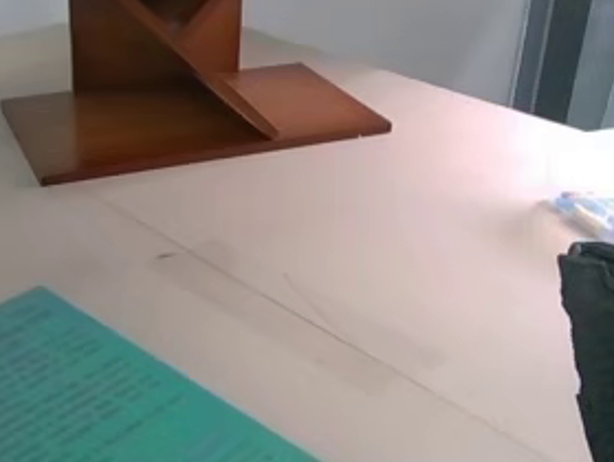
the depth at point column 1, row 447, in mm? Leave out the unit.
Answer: 346
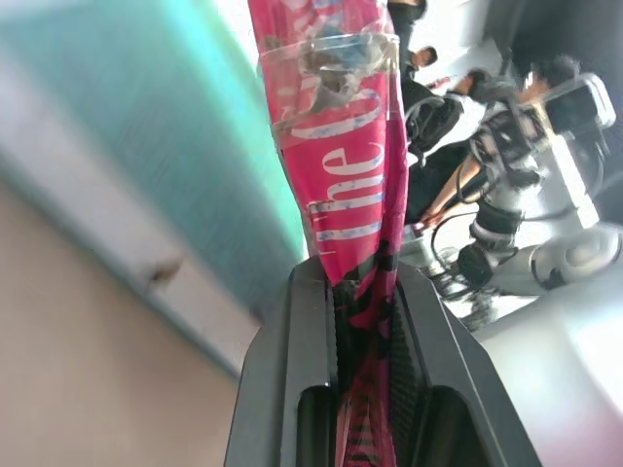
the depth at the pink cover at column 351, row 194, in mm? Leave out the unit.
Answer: 67
